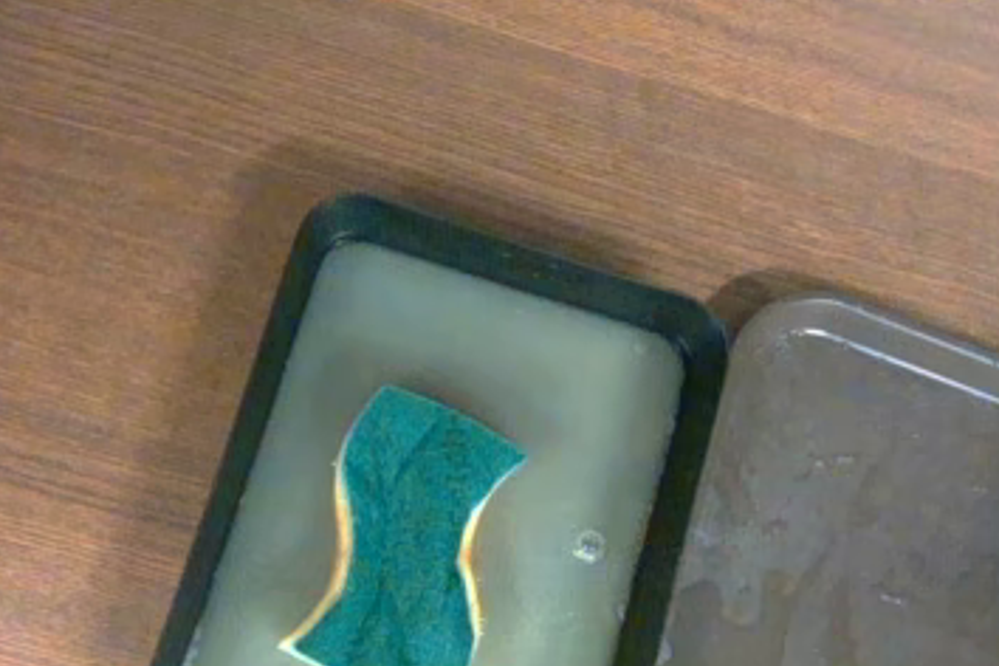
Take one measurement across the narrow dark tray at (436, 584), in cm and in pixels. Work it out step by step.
Real span ≈ 19.3 cm
Edge pixels: (203, 513), (652, 650)
Span in pixels = sqrt((652 - 203)^2 + (650 - 513)^2) = 469 px
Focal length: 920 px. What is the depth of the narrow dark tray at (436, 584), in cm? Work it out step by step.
Depth = focal length * real span / span in pixels = 920 * 19.3 / 469 = 37.9 cm
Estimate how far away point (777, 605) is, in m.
0.41
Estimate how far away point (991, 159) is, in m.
0.47
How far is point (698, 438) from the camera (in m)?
0.40
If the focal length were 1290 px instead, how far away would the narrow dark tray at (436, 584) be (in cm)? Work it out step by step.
Depth = focal length * real span / span in pixels = 1290 * 19.3 / 469 = 53.1 cm
